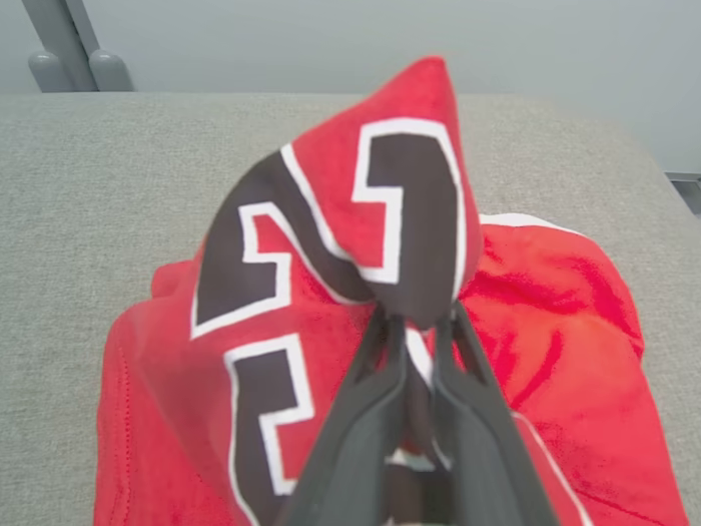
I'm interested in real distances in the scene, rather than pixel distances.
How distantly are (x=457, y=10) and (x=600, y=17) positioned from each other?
0.19 meters

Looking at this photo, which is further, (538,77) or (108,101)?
(538,77)

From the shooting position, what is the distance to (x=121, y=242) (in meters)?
0.29

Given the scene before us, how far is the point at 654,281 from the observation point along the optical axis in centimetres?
29.5

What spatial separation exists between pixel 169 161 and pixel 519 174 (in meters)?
0.24

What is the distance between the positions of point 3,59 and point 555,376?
2.420ft

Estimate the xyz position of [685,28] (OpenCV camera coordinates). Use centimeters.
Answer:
(45.2, -32.1, 61.0)

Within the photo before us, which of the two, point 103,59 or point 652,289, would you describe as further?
point 103,59

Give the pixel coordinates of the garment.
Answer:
(186, 489)

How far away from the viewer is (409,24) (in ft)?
2.03

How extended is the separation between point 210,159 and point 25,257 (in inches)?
4.67

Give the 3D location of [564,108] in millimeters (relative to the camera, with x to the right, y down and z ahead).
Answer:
(188, -138, 416)

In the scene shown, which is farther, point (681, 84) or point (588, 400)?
point (681, 84)

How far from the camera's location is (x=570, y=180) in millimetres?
344

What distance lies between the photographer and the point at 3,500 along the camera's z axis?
20.8 centimetres

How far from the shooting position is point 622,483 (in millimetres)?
181

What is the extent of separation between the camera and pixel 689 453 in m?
0.23

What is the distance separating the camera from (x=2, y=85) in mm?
678
